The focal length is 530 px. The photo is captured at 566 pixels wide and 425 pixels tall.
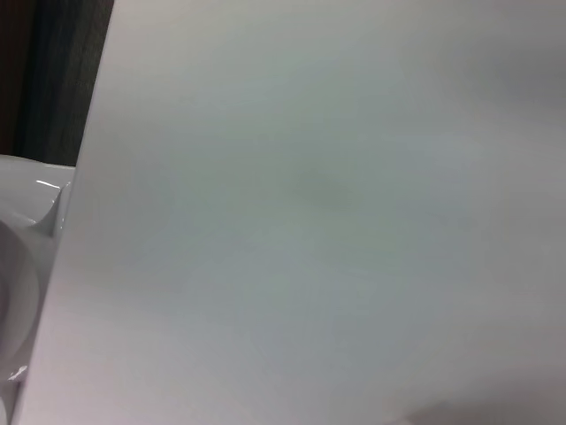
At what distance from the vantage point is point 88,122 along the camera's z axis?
0.737 feet

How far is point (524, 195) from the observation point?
20.7cm

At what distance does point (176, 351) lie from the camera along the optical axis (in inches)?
7.89

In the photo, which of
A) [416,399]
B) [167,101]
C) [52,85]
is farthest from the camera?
[52,85]

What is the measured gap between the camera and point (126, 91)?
22.6 cm

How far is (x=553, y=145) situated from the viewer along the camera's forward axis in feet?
0.690

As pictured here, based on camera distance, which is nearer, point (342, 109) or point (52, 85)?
point (342, 109)

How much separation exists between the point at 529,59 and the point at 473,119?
35 millimetres

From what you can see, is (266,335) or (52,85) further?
(52,85)

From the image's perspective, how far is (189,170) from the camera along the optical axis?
0.710ft

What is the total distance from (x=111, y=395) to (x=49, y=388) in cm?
2.4

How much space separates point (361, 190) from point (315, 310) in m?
0.050

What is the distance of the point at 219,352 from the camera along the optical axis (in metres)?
0.200

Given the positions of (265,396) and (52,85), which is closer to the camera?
(265,396)

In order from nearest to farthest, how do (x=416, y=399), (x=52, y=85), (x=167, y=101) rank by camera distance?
(x=416, y=399) < (x=167, y=101) < (x=52, y=85)

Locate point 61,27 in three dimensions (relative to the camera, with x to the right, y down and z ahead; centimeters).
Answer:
(-46.6, -38.5, 111.0)

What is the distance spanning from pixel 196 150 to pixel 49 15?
108.0 centimetres

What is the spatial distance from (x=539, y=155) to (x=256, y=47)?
121 mm

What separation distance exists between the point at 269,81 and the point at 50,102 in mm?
982

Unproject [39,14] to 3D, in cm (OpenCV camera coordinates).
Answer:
(-51.5, -41.4, 111.8)

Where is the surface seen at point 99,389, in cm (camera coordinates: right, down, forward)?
(-6.9, 6.4, 19.9)

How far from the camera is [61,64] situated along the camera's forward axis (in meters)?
1.090

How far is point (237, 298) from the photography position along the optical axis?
0.669ft
